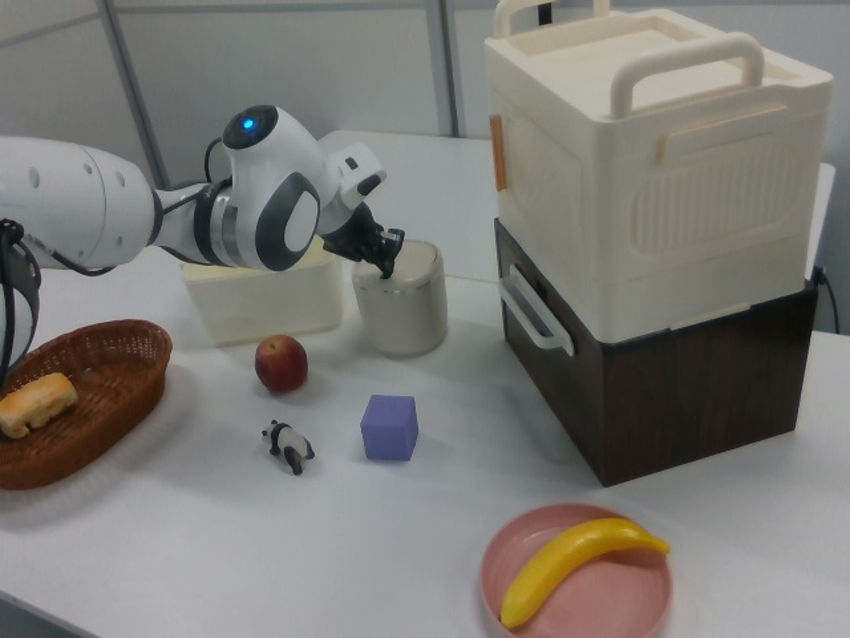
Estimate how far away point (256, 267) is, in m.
0.91
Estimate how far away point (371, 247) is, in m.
1.10
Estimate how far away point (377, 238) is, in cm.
107.8
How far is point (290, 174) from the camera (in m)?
0.90
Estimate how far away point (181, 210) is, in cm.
91.7
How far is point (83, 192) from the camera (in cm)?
65.6
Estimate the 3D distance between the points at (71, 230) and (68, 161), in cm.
5.7
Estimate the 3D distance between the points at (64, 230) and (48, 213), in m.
0.02
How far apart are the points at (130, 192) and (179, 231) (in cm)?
22.4
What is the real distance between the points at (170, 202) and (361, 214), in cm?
24.6
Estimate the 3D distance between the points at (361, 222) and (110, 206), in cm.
41.2
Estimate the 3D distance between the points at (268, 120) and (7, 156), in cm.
31.8
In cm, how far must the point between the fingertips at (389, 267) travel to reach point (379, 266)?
2.9
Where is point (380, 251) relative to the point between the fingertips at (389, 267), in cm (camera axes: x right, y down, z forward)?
-1.1, -2.0, -4.6
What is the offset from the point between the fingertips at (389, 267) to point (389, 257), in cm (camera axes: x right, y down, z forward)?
0.3, -1.0, -6.8
